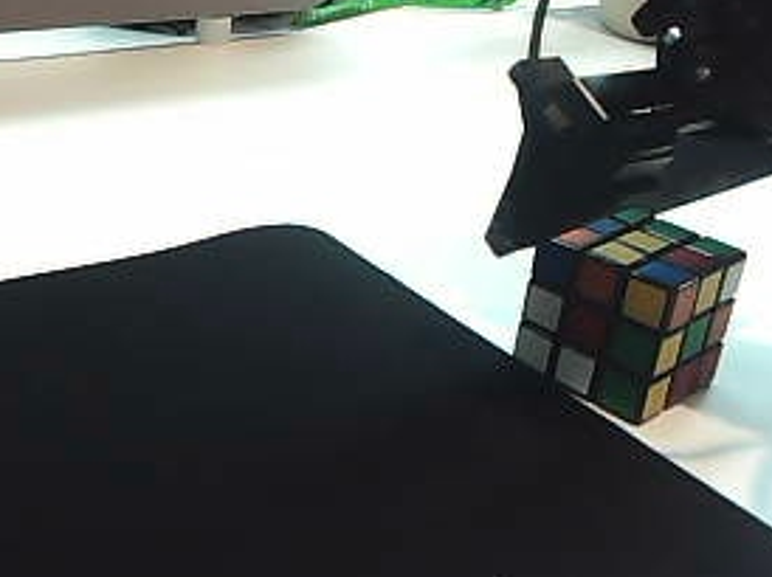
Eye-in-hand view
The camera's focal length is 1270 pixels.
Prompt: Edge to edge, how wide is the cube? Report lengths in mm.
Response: 75 mm

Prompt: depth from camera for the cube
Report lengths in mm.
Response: 456 mm

